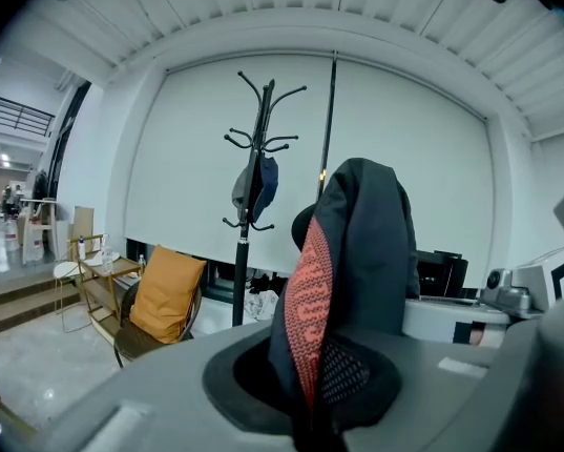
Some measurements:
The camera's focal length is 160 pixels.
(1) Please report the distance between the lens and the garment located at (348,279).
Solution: 9.4 cm
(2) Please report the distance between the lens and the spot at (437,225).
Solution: 83.3 cm
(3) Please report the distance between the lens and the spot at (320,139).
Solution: 97.8 cm
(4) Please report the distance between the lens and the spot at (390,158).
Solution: 90.6 cm
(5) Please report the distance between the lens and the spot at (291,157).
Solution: 100.0 cm
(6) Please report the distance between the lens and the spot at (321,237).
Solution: 9.2 cm
